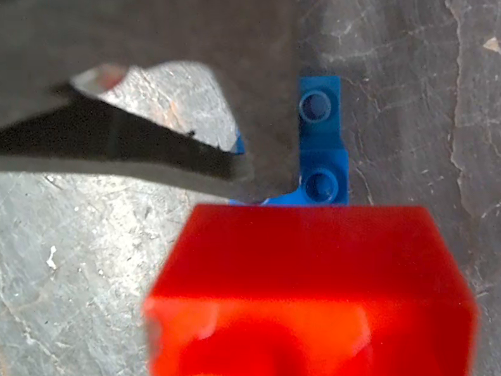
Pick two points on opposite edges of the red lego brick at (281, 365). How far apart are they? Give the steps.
Physical size ≈ 4.1 cm
Endpoints: (151, 365), (469, 365)
Apparent size = 469 − 151 = 318 px
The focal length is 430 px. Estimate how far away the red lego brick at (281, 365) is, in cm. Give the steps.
Distance = focal length × physical size / apparent size = 430 × 4.1 / 318 = 5.5 cm
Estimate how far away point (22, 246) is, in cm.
15.3
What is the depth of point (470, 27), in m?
0.141
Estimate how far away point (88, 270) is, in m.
0.155
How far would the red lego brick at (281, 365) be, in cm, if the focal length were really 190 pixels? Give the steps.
Distance = focal length × physical size / apparent size = 190 × 4.1 / 318 = 2.4 cm
